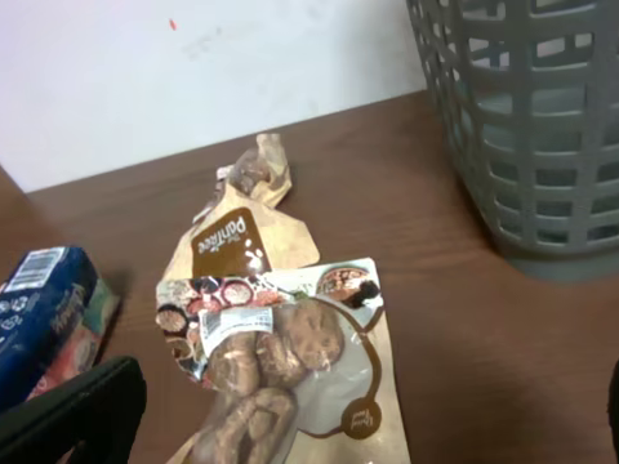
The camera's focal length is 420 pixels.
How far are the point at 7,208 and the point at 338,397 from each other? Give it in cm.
67.8 cm or so.
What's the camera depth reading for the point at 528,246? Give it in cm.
The depth is 25.6 cm.
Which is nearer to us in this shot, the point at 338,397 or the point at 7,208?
Going with the point at 338,397.
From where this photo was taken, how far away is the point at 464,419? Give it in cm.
22.9 cm, roughly.
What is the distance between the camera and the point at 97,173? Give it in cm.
The camera is 70.1 cm from the point at 97,173.
